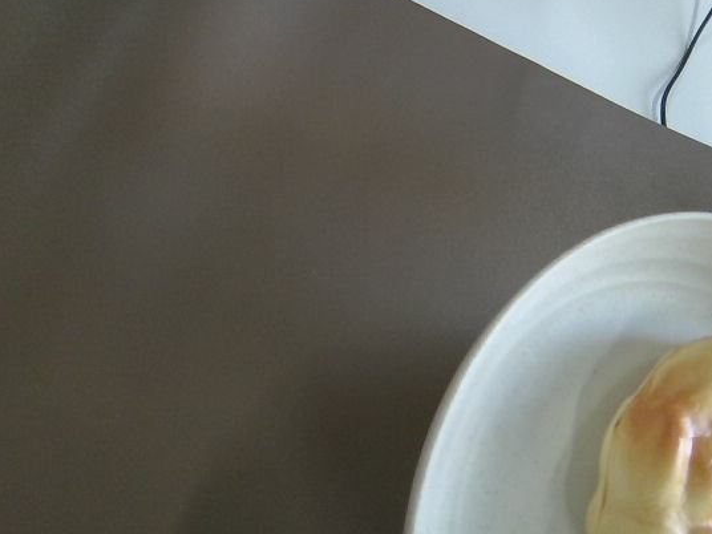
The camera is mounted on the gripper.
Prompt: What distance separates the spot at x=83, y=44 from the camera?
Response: 25.8 cm.

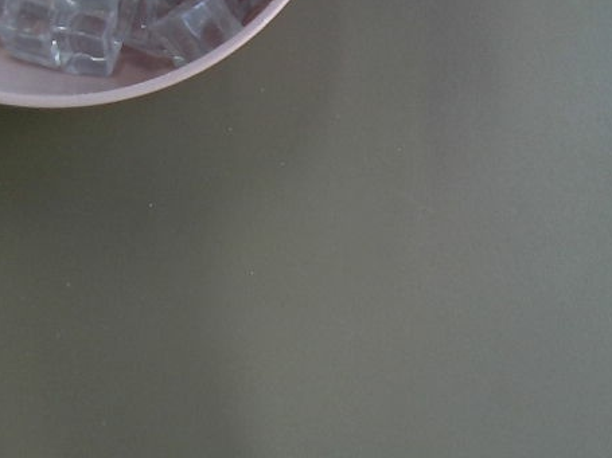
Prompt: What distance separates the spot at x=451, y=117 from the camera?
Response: 29.5 cm.

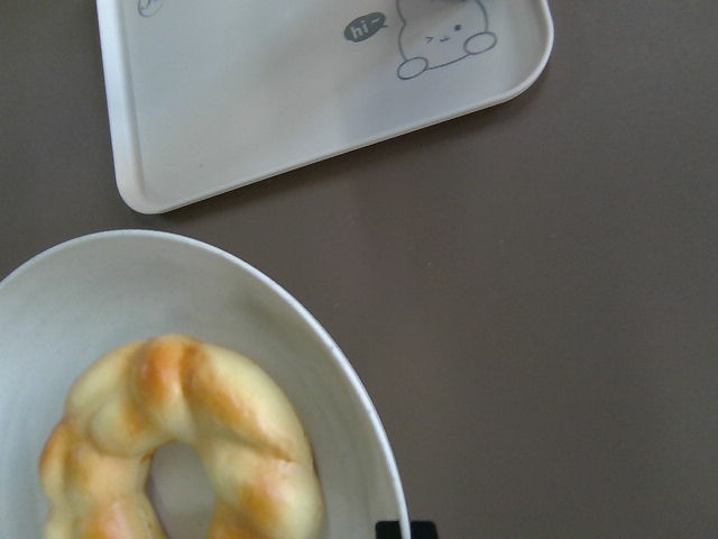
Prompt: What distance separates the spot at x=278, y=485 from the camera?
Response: 16.3 cm.

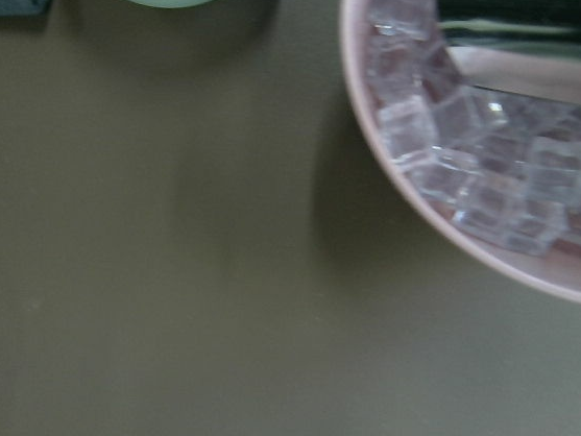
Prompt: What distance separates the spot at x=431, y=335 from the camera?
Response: 26.9 cm.

